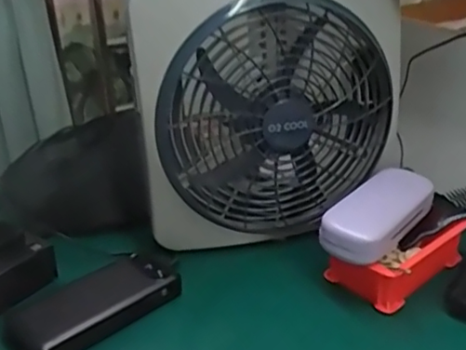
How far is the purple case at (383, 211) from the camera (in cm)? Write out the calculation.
Opposite edges: (328, 253), (428, 179)
True span ≈ 13.1 cm
Apparent span = sqrt((428 - 328)^2 + (253 - 179)^2) = 124 px
Focal length ≈ 580 px
Distance = focal length * true span / apparent span = 580 * 13.1 / 124 = 61.3 cm
